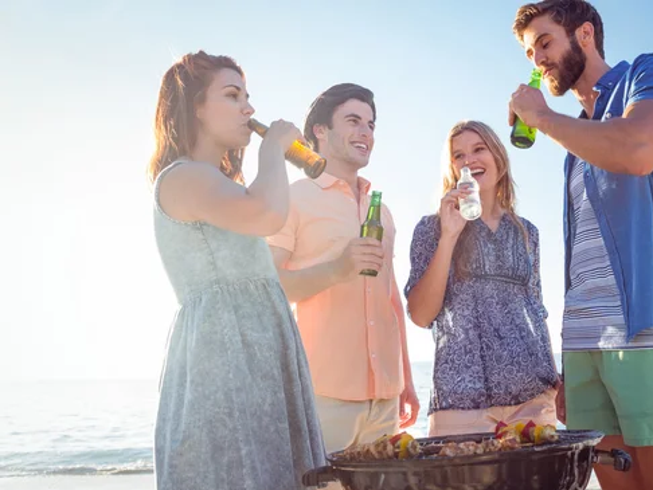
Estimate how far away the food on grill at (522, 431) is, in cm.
195.3
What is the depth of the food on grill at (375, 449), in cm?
193.1
